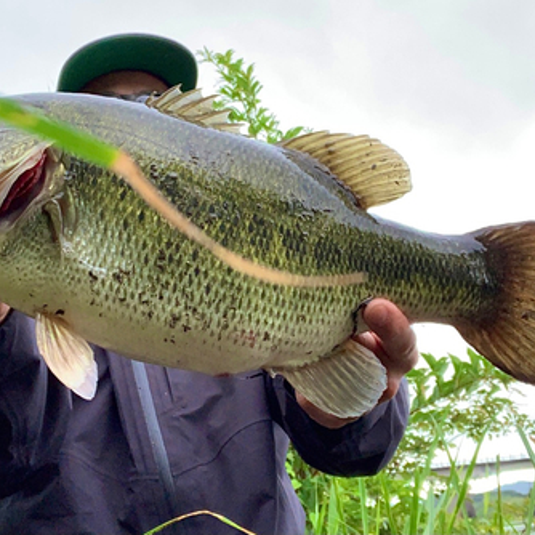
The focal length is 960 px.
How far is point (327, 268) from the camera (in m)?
0.810
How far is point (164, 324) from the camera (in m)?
0.740
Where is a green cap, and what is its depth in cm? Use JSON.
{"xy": [130, 60], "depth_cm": 126.0}
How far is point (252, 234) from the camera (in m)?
0.783
